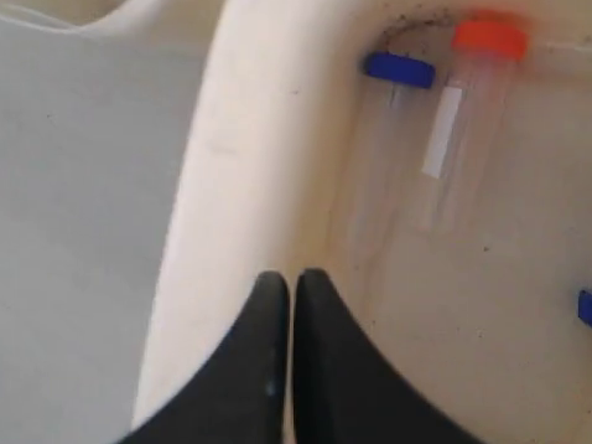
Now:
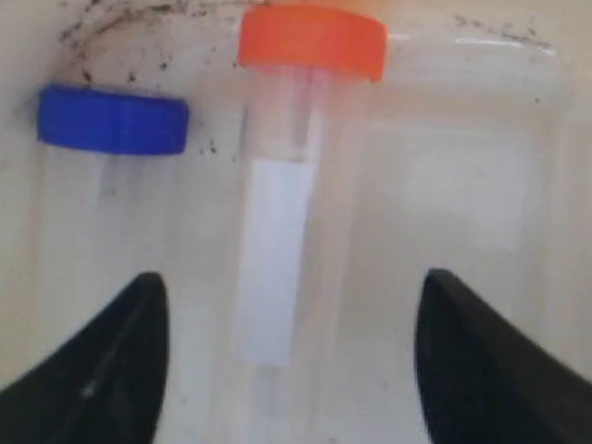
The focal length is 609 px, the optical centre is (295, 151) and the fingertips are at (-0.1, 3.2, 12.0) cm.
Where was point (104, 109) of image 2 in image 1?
[398, 62]
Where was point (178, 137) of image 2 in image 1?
[428, 81]
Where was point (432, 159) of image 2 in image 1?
[562, 108]
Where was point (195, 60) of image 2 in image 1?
[440, 47]
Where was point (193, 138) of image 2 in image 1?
[434, 84]
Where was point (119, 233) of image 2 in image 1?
[396, 120]
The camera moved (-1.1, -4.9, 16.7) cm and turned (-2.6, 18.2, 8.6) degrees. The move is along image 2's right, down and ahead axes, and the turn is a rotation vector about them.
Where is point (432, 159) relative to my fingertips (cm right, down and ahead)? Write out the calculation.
In image 1: (562, 108)
Lens distortion: small
With the camera's turn undone = (562, 108) rotated by (2.6, -18.2, -8.6) degrees = (344, 62)
Disparity in y = 62 - 159 = -97 px
Pixels from centre = 62 - 151 = -89 px
Depth = (focal length * move down - pixels from centre * move ahead) / disparity = (609 * (-4.9) - (-89) * 16.7) / (-97) = (-2984.1 - (-1486.3)) / (-97) = -1497.8 / (-97) = 15.4 cm
Right of the camera = (x - centre x) * depth / focal length = (432 - 295) * 15.4 / 609 = 3.5 cm
Down from the camera = (y - centre y) * depth / focal length = (159 - 151) * 15.4 / 609 = 0.2 cm
From the fingertips = (right, down, depth) - fingertips = (3.5, 0.2, 15.4) - (-0.1, 3.2, 12.0) = (3.6, -3.0, 3.4) cm
Is that point where the fingertips would close? no
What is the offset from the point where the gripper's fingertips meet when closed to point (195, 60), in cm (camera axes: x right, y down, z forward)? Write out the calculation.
In image 1: (440, 47)
Lens distortion: small
With the camera's turn undone = (440, 47) rotated by (2.6, -18.2, -8.6) degrees = (226, 15)
Disparity in y = 15 - 60 = -45 px
Pixels from centre = 15 - 151 = -136 px
Depth = (focal length * move down - pixels from centre * move ahead) / disparity = (609 * (-4.9) - (-136) * 16.7) / (-45) = (-2984.1 - (-2271.2)) / (-45) = -712.9 / (-45) = 15.8 cm
Right of the camera = (x - centre x) * depth / focal length = (195 - 295) * 15.8 / 609 = -2.6 cm
Down from the camera = (y - centre y) * depth / focal length = (60 - 151) * 15.8 / 609 = -2.4 cm
From the fingertips = (right, down, depth) - fingertips = (-2.6, -2.4, 15.8) - (-0.1, 3.2, 12.0) = (-2.5, -5.6, 3.8) cm
Is that point where the fingertips would close? no
